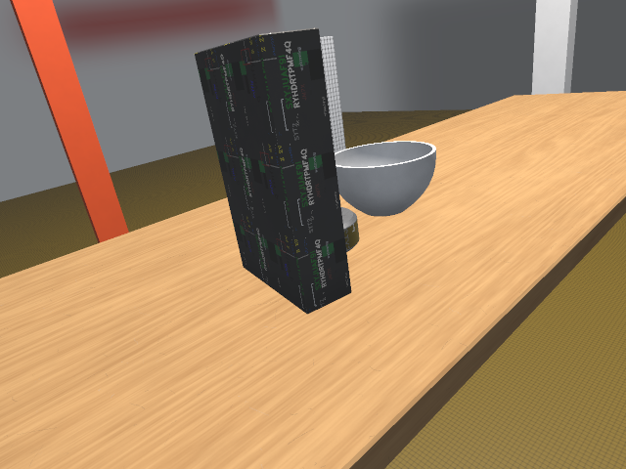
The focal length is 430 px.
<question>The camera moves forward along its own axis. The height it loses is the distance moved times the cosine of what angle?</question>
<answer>Around 68 deg</answer>
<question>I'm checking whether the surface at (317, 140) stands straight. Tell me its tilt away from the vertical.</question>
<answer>Around 0 deg</answer>
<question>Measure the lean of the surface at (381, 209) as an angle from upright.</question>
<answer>Around 45 deg</answer>
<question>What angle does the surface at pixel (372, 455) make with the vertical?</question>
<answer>Around 0 deg</answer>
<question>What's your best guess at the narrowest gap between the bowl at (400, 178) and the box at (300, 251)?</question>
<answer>Around 4.1 inches</answer>
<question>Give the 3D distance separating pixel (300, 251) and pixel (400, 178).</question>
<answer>Around 8.2 inches</answer>
